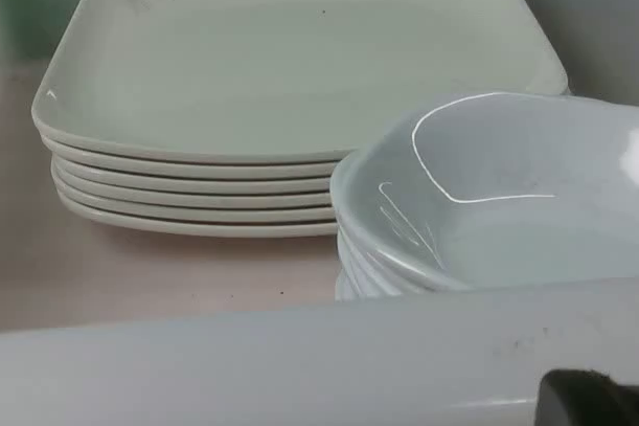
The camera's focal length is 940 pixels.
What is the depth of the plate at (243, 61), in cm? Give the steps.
True size ≈ 23.6 cm
Opposite edges: (46, 72), (545, 37)
Size in pixels = √((545 - 46)² + (72 - 37)²) = 500 px
Distance = focal length × true size / size in pixels = 940 × 23.6 / 500 = 44.4 cm
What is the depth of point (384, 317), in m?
0.15
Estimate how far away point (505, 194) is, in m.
0.31
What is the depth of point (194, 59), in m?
0.49
